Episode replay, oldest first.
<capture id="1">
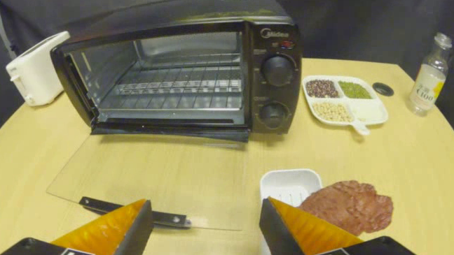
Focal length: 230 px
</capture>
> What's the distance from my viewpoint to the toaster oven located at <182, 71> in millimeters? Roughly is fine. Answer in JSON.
{"value_mm": 452}
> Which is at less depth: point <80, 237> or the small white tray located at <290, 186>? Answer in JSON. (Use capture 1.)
{"value": "point <80, 237>"}
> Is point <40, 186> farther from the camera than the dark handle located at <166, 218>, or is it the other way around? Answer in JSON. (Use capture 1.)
{"value": "point <40, 186>"}
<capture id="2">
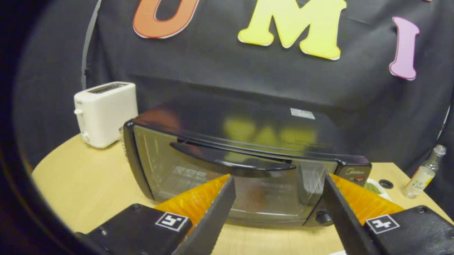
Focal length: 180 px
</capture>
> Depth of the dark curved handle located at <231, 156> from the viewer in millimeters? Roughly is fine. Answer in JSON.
{"value_mm": 197}
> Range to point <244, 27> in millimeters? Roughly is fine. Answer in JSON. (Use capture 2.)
{"value_mm": 495}
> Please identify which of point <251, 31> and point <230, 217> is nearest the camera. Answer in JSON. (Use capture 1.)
{"value": "point <251, 31>"}
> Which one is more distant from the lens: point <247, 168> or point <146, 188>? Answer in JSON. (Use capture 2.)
{"value": "point <146, 188>"}
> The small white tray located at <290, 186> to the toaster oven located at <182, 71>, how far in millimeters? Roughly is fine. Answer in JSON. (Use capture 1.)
{"value_mm": 332}
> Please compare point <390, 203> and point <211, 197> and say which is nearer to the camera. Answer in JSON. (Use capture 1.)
{"value": "point <390, 203>"}
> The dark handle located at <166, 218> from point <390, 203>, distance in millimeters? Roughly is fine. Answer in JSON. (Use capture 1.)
{"value_mm": 220}
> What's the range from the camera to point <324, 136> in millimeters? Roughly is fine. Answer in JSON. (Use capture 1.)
{"value_mm": 346}
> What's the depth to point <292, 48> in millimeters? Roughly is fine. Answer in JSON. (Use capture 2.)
{"value_mm": 493}
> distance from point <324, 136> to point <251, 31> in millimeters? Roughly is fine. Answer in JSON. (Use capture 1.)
{"value_mm": 223}
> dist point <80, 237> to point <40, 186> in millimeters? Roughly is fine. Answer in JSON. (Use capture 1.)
{"value_mm": 341}
